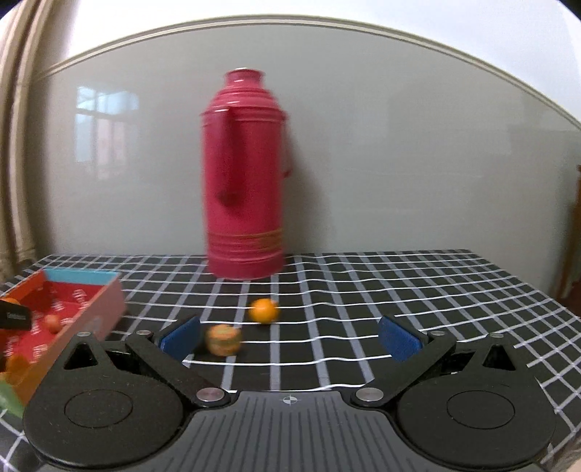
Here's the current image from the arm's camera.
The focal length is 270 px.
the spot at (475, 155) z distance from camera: 55.4 cm
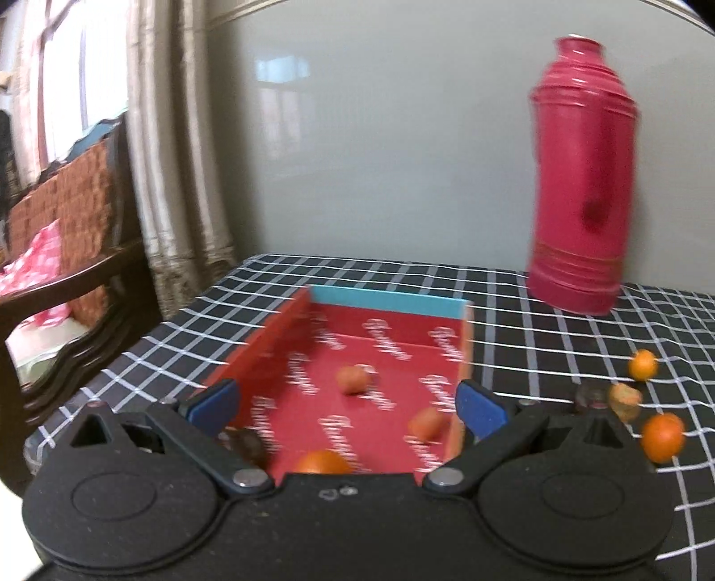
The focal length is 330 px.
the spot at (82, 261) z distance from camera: 64.3 cm
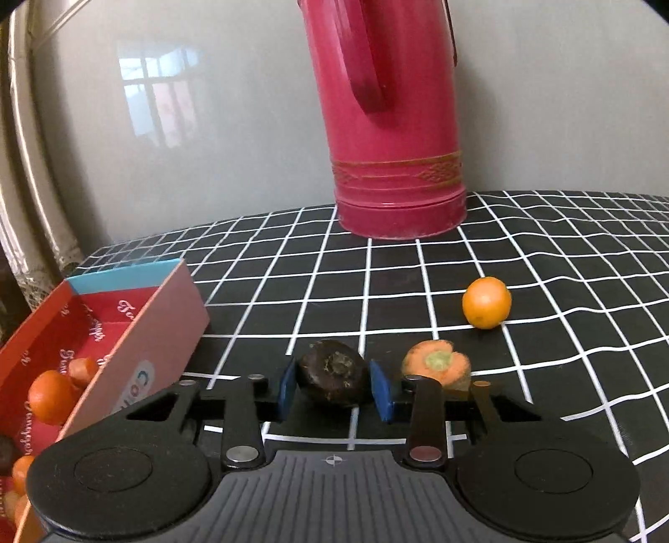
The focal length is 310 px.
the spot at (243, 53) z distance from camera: 32.0 cm
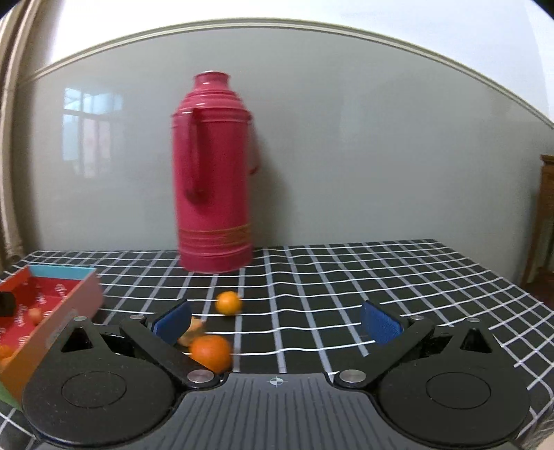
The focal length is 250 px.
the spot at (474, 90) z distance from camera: 52.7 cm
